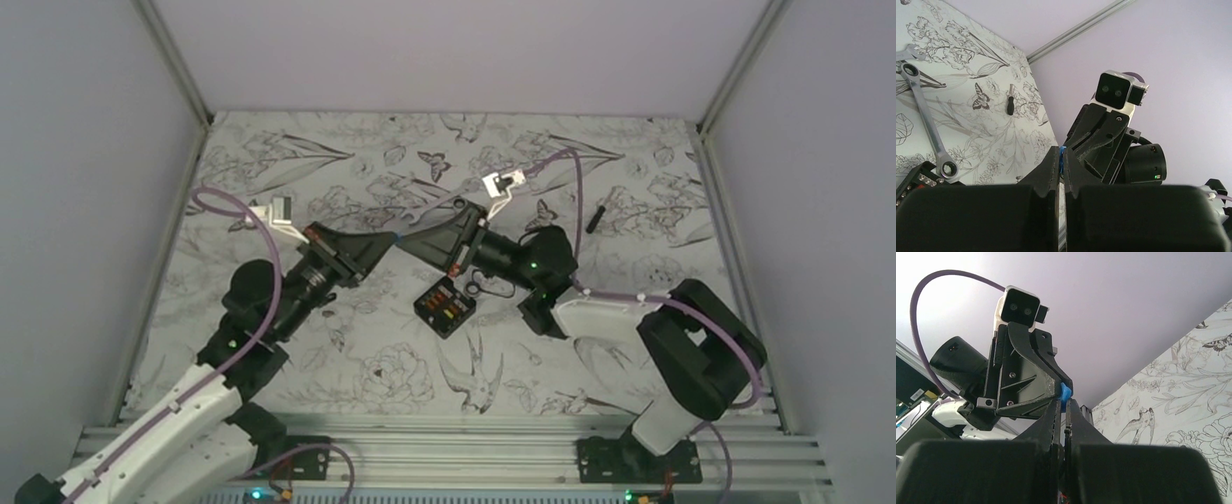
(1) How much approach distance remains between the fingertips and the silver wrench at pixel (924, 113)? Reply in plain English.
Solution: The silver wrench at pixel (924, 113) lies ahead of the gripper tips, along the gripper axis, by 17.7 cm.
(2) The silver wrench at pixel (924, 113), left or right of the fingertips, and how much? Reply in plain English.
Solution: To line the gripper up with the silver wrench at pixel (924, 113), it needs to move 25.0 cm to the left.
